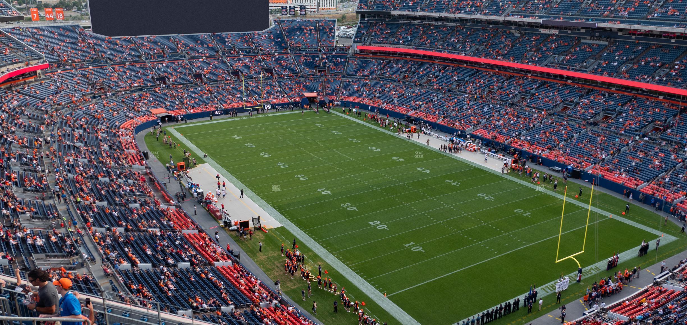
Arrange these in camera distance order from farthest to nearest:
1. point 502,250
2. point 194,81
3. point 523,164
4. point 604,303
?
point 194,81 > point 523,164 > point 502,250 > point 604,303

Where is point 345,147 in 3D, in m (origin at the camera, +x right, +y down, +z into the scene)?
(0.22, -1.40, 48.53)

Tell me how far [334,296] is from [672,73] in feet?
118

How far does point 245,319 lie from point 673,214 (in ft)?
93.0

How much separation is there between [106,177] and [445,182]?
2351 cm

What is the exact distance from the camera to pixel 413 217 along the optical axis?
109 feet

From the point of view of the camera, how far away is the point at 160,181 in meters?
38.4

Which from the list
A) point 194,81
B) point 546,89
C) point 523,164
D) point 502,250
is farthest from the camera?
point 194,81

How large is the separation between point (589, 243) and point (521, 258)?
5002 mm

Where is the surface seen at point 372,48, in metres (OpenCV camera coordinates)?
(3.84, -15.27, 70.69)

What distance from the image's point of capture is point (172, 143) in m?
48.3

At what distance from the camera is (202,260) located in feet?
84.5

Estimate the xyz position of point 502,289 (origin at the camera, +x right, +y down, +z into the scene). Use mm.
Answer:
(7646, 6105, 25500)

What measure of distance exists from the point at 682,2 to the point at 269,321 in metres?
44.2

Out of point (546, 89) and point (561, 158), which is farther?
point (546, 89)

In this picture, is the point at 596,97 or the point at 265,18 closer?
the point at 596,97

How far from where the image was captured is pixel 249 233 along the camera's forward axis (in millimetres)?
30969

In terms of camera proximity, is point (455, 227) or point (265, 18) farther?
point (265, 18)

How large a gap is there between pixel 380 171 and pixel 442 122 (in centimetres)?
1576

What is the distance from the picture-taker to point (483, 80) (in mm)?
58656

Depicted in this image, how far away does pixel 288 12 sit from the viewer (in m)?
78.4

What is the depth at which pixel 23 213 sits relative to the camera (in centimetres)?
2470

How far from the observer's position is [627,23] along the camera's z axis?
4744 cm
